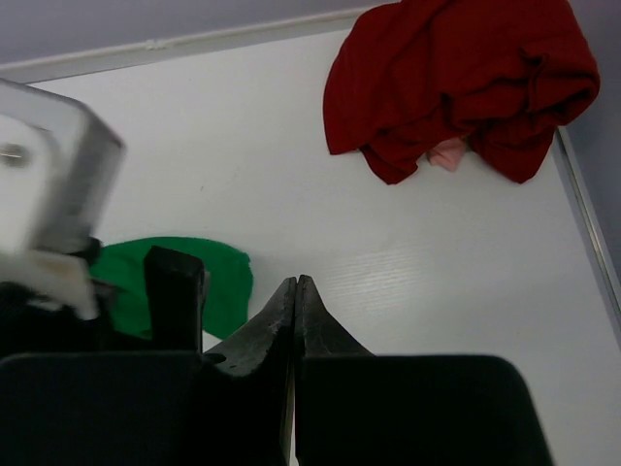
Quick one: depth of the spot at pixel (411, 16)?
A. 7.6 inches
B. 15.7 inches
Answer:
B
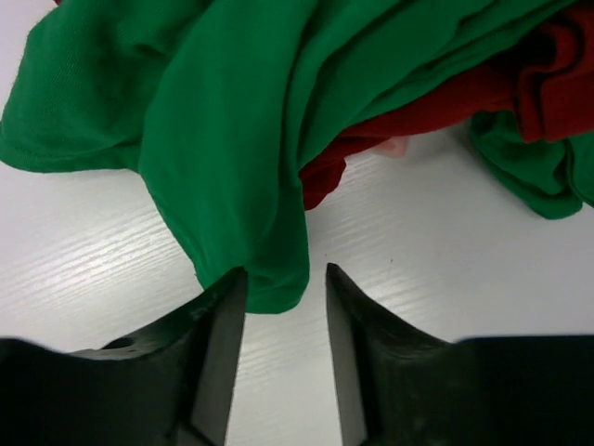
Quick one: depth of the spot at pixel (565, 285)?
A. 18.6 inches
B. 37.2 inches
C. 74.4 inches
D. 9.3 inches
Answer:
D
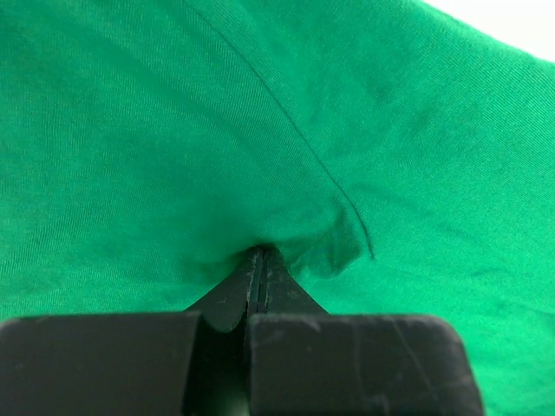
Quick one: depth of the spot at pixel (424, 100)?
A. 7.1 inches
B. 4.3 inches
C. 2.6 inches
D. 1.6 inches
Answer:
B
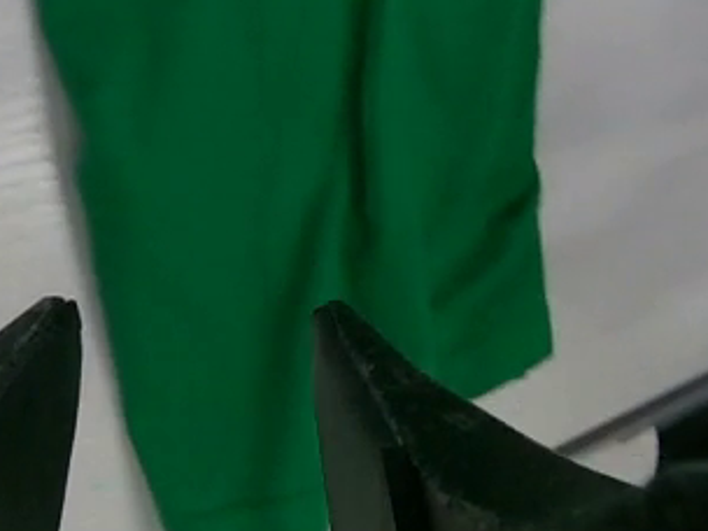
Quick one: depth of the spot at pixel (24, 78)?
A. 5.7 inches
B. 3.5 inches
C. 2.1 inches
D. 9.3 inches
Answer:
D
